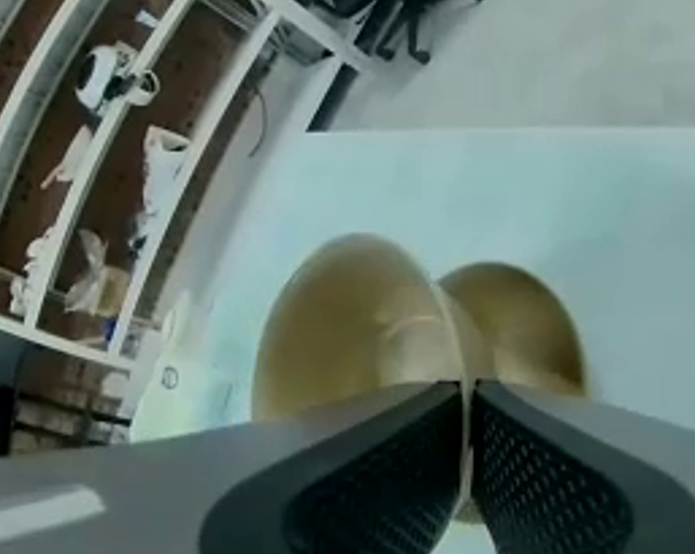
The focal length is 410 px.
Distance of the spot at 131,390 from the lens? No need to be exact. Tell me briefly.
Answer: Looking through the camera, the spot at 131,390 is about 2.8 m away.
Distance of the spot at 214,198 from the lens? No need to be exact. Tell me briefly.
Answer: Looking through the camera, the spot at 214,198 is about 2.7 m away.
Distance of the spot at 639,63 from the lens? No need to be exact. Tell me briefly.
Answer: Looking through the camera, the spot at 639,63 is about 0.8 m away.
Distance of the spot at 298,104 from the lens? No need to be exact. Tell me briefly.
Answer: Looking through the camera, the spot at 298,104 is about 2.3 m away.
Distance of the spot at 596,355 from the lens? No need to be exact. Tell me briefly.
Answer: Looking through the camera, the spot at 596,355 is about 0.2 m away.
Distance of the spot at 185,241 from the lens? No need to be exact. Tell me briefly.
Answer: Looking through the camera, the spot at 185,241 is about 2.7 m away.
